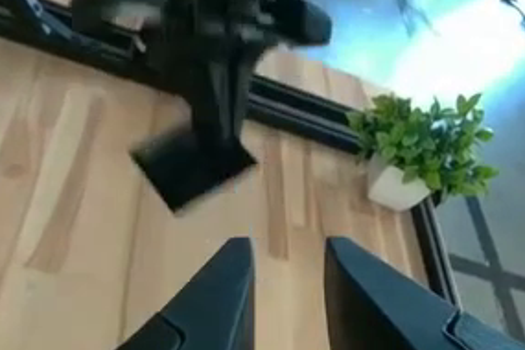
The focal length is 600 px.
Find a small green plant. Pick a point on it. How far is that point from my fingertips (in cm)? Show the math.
Where the fingertips would meet: pixel (303, 268), depth ≈ 10.9 cm
Small green plant: pixel (426, 140), depth ≈ 66.4 cm
Forward = object depth - fingertip depth = 66.4 - 10.9 = 55.5 cm
Right of the fingertips ≈ 19.0 cm
Down from the fingertips ≈ -4.7 cm
Total distance = √(forward² + right² + down²) = √(55.5² + 19.0² + (-4.7)²) = 58.9 cm
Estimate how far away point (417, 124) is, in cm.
67.1
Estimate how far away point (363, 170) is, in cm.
79.2
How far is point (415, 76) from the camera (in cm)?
295.3
